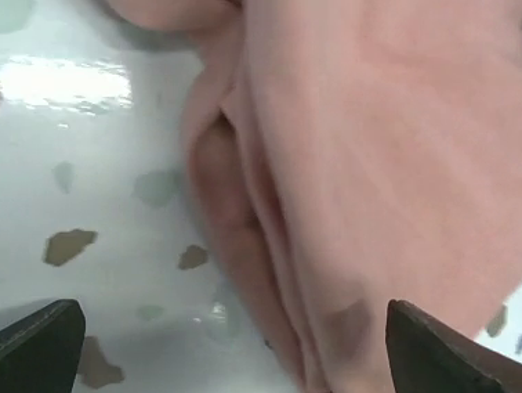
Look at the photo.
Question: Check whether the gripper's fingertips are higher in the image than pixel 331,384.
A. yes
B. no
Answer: A

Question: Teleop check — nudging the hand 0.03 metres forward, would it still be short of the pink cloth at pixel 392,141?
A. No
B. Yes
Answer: B

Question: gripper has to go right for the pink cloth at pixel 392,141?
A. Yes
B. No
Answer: A

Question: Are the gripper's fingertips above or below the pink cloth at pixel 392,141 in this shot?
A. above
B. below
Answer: B

